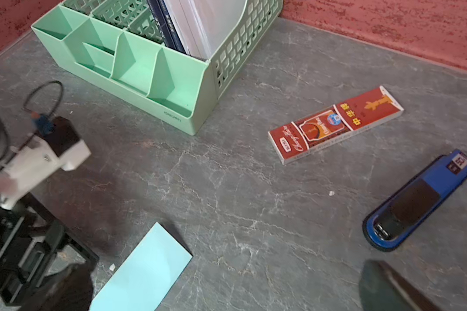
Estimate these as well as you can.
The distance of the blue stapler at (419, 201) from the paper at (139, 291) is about 322mm.
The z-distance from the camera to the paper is 336mm.
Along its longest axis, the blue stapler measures 155mm.
